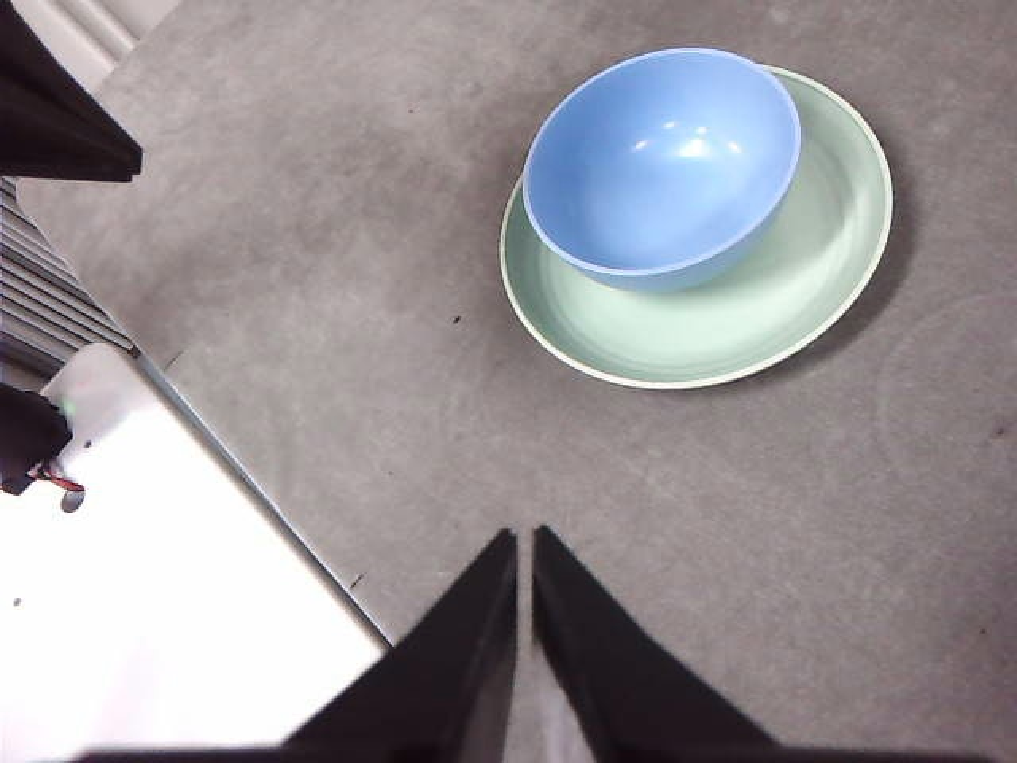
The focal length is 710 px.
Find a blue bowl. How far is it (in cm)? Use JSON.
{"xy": [658, 170], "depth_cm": 40.6}
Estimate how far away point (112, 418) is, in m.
0.492
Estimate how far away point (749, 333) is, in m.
0.358
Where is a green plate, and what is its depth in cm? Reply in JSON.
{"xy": [719, 333], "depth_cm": 36.5}
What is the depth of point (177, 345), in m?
0.497
